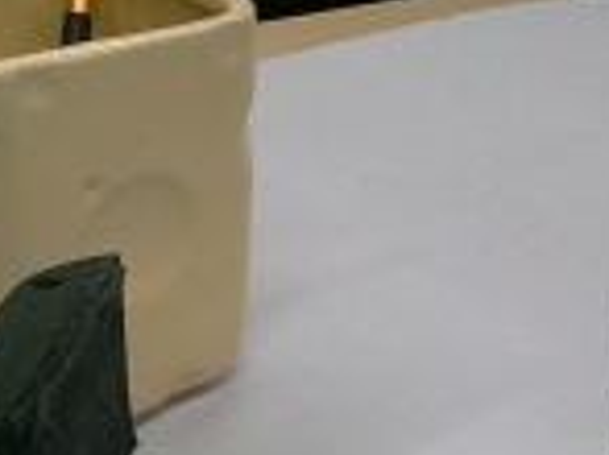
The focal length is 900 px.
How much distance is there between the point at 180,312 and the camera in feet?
0.766

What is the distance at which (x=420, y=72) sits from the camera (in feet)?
1.573

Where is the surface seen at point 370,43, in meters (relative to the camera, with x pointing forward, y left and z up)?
(0.509, -0.037, 0.100)

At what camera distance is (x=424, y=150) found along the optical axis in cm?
40.4

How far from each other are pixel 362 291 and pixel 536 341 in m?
0.061

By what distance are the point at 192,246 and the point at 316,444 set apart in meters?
0.067

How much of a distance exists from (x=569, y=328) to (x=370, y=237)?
0.081 m

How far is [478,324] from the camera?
29.7 cm

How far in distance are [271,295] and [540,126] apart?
0.192 metres

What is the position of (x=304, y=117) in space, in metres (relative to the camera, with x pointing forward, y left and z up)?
(0.427, 0.000, 0.050)

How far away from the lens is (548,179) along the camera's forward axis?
387 mm

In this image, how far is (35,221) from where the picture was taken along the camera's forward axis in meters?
0.192

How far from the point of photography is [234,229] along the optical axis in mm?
233

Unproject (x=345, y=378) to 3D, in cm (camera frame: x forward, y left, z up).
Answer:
(27.0, -1.3, -4.6)

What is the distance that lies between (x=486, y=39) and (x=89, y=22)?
1.082ft

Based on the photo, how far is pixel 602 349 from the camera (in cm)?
28.9

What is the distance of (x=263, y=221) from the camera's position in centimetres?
34.6

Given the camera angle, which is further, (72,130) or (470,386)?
(470,386)

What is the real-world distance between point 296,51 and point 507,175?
0.651ft
